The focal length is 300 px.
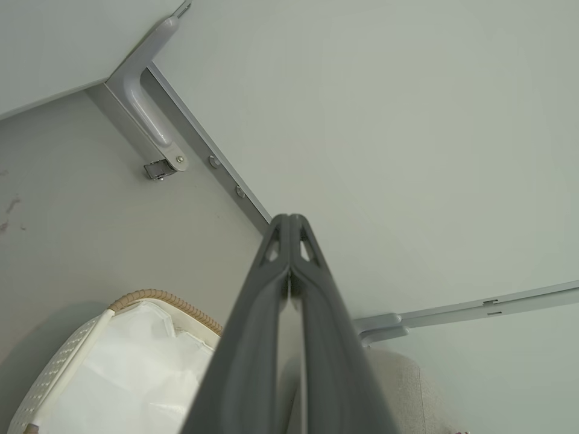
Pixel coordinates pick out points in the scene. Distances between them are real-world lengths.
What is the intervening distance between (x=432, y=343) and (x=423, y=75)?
803 millimetres

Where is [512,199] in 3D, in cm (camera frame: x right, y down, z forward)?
(45.7, -3.5, 60.2)

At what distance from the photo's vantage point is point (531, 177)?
565 mm

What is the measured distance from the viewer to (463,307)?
82.2 centimetres

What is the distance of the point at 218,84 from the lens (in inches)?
23.45

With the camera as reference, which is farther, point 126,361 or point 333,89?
point 333,89

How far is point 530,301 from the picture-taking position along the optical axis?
76.3cm

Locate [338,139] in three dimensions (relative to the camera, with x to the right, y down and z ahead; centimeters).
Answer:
(10.3, -16.2, 61.1)

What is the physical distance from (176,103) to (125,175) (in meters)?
0.20

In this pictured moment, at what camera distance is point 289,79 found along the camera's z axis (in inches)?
22.07

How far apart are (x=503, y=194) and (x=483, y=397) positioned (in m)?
0.85

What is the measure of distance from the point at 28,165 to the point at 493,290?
40.10 inches

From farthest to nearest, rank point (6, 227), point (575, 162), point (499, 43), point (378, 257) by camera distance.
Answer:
point (378, 257) > point (575, 162) > point (499, 43) > point (6, 227)

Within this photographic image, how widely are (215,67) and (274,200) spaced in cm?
32.7

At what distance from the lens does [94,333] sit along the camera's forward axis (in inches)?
12.46

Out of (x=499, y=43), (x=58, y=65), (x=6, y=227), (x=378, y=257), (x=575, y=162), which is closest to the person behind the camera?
(x=58, y=65)

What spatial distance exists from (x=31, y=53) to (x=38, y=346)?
0.36 metres

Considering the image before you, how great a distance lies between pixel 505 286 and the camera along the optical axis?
2.450 feet

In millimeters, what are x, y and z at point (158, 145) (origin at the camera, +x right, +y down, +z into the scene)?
(-253, -140, 561)

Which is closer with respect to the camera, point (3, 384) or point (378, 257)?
point (3, 384)

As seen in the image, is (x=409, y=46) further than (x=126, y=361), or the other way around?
(x=409, y=46)

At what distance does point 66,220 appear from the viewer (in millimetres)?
451

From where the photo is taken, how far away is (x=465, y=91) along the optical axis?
0.50 m
